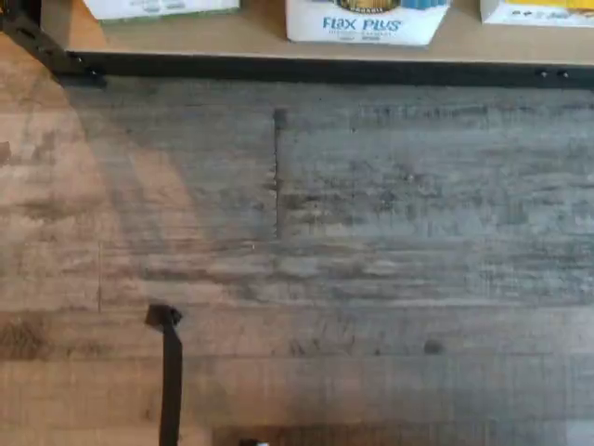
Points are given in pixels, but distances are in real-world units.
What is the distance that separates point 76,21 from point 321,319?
0.354 metres

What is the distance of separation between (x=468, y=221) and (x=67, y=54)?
40.9 centimetres

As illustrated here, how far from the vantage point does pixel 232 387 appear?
1.836ft

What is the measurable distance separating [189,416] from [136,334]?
0.097 m

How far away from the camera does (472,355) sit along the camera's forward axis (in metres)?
0.563

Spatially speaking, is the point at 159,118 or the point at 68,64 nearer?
the point at 68,64

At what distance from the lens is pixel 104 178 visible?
0.568 m

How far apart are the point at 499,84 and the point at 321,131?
0.604 ft

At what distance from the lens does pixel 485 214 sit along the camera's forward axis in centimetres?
57.0

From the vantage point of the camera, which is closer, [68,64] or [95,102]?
[68,64]

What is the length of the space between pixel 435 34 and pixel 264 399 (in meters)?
0.381

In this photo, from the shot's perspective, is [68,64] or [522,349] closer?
[68,64]

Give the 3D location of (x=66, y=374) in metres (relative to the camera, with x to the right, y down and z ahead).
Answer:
(-0.237, 0.141, 0.560)

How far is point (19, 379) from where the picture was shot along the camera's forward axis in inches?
22.03

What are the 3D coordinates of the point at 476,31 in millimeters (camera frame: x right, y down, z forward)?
(153, -180, 503)

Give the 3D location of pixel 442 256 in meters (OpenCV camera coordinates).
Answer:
(0.139, 0.024, 0.567)

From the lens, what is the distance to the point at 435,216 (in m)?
0.569

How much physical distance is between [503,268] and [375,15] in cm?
28.3

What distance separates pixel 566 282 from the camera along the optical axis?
22.33 inches

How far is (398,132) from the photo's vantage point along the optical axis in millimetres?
573

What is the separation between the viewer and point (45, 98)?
1.874 feet
